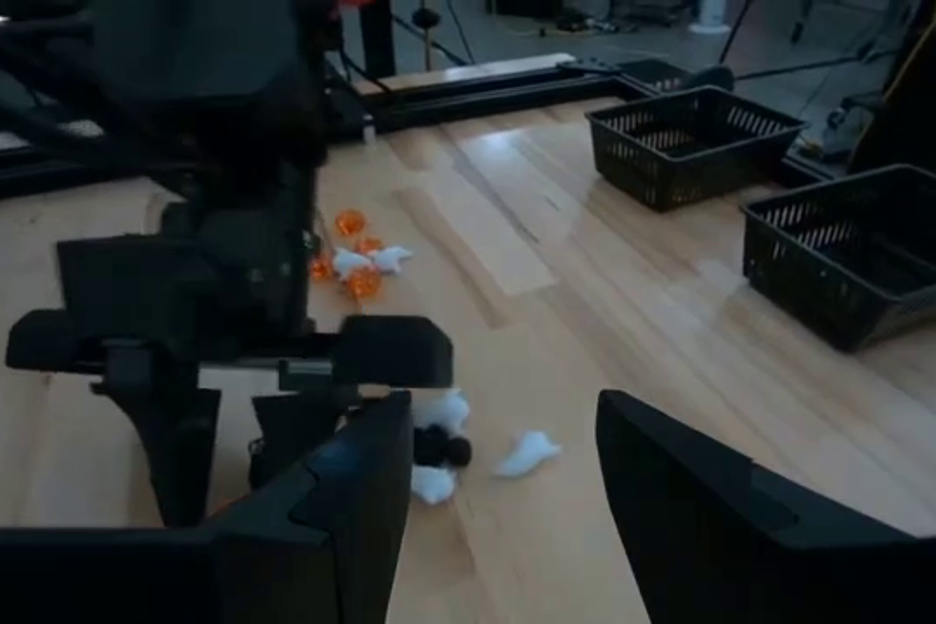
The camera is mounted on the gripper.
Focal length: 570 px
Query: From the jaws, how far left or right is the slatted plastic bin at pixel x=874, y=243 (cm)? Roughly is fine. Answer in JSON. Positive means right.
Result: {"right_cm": 30}
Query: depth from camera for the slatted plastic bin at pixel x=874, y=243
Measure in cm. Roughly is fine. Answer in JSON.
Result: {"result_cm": 41}
